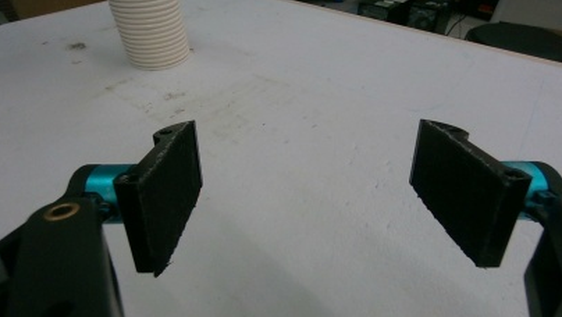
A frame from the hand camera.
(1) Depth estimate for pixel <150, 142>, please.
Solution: 25cm
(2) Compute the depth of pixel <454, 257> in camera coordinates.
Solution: 17cm
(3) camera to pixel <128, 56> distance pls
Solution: 35cm
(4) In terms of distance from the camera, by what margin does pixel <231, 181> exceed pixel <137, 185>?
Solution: 15cm
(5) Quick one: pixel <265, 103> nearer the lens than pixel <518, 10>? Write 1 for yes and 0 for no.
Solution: 1
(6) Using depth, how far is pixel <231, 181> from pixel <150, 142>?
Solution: 8cm
